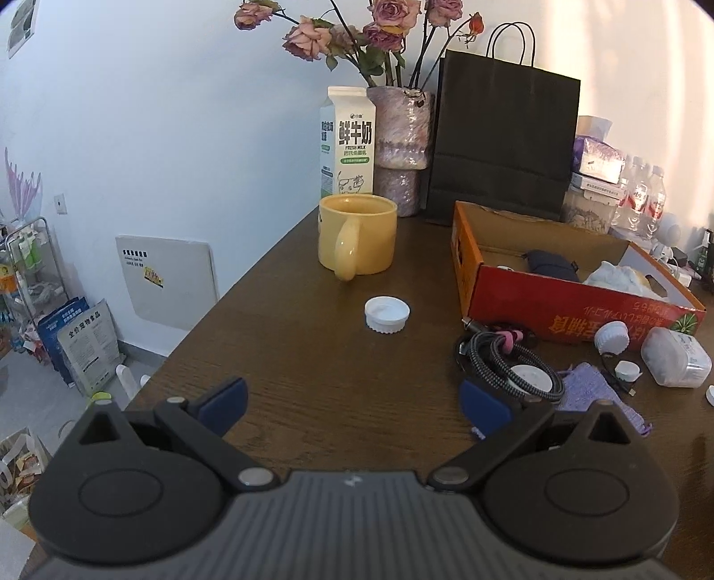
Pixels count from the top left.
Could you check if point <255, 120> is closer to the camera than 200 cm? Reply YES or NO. YES
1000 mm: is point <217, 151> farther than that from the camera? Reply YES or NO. NO
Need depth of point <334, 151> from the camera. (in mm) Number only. 502
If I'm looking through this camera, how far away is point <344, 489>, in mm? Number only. 55
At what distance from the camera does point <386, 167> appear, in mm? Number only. 567
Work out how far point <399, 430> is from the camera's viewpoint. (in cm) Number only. 21.2
